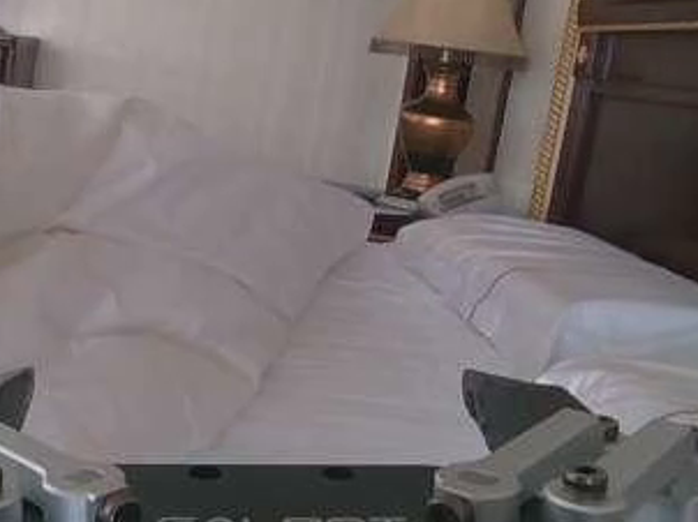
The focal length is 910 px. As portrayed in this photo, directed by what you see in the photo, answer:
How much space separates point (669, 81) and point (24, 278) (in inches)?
57.69

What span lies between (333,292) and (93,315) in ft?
2.686

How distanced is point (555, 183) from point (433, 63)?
615 mm

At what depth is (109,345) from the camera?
0.710 m

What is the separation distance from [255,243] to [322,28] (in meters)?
2.870

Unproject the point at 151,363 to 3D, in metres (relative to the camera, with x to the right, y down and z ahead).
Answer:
(-0.163, 0.085, 0.740)

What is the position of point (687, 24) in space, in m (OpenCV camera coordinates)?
(0.613, -0.437, 1.728)

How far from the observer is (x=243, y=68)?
3726mm

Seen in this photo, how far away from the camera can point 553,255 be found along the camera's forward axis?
164.0 cm

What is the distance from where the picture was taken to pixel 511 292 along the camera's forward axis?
143.2 cm

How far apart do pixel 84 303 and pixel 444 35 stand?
186.4 cm

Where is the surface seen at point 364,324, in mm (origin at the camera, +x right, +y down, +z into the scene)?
(18, 92, 1378)

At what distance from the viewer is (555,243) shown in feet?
5.712

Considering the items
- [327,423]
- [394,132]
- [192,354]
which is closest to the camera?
[192,354]

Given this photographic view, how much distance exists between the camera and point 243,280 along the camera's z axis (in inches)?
39.46

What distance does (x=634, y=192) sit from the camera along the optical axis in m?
1.892

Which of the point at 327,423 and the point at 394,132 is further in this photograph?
the point at 394,132

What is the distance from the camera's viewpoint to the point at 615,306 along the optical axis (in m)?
1.342

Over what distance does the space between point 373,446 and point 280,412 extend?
10.7 centimetres

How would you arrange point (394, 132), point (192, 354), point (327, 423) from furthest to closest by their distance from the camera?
point (394, 132)
point (327, 423)
point (192, 354)

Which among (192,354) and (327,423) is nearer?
(192,354)

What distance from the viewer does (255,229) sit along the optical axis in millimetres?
1044

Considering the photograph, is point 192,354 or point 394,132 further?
point 394,132
